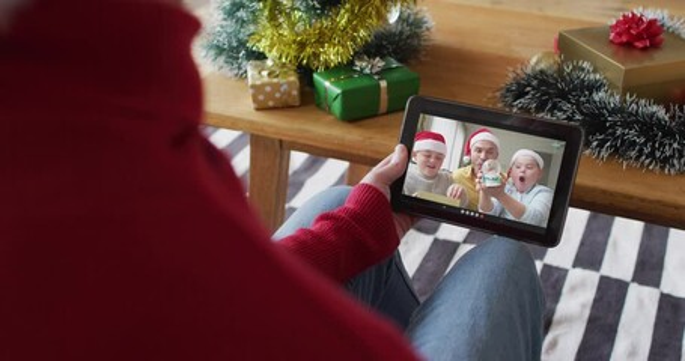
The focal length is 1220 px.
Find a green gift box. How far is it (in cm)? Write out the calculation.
Position in the image: (365, 87)
Edge pixels: (315, 95), (417, 81)
Apparent size = √((417 − 315)² + (95 − 81)²) = 103 px
Actual size ≈ 17.2 cm
Distance = focal length × actual size ÷ apparent size = 1220 × 17.2 ÷ 103 = 203.7 cm
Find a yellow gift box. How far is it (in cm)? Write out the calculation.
Position in the image: (273, 84)
Edge pixels: (247, 69), (298, 100)
Apparent size = √((298 − 247)² + (100 − 69)²) = 60 px
Actual size ≈ 10.0 cm
Distance = focal length × actual size ÷ apparent size = 1220 × 10.0 ÷ 60 = 203.3 cm
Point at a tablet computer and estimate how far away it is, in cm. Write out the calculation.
Position in the image: (488, 169)
Edge pixels: (401, 142), (571, 190)
Apparent size = √((571 − 401)² + (190 − 142)²) = 177 px
Actual size ≈ 27.1 cm
Distance = focal length × actual size ÷ apparent size = 1220 × 27.1 ÷ 177 = 186.8 cm
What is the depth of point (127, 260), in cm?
112.7
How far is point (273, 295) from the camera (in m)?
1.157
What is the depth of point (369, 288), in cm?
190.1
